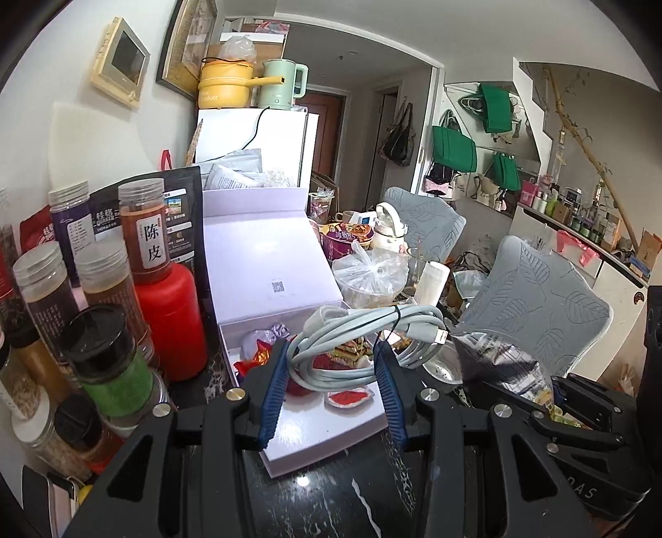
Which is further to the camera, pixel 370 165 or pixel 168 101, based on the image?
pixel 370 165

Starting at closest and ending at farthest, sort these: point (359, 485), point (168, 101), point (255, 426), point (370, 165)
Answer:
point (255, 426)
point (359, 485)
point (168, 101)
point (370, 165)

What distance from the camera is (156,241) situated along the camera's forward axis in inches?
9.37

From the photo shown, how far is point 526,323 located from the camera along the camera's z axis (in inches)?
21.65

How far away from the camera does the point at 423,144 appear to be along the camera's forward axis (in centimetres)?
176.1

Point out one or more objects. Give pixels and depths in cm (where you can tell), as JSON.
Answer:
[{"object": "red bottle", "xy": [173, 322], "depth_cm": 26.4}, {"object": "coiled grey cable", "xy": [366, 331]}, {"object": "bag", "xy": [505, 364], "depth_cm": 11.4}]

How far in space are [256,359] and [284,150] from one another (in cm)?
91.7

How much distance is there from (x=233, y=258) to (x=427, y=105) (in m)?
2.057

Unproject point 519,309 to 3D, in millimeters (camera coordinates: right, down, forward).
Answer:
(547, 84, 583)

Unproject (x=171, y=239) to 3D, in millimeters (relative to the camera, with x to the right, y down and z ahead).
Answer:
(-246, -63, 335)

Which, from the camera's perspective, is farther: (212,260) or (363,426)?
(212,260)

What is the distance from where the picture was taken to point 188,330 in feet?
0.947

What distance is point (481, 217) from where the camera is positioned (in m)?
2.034

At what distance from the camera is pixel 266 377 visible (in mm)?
88

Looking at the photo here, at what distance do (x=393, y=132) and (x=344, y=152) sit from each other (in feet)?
5.163

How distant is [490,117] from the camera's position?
5.163ft

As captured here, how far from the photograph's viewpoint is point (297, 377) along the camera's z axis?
10.9cm

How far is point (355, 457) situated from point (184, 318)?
0.903 feet
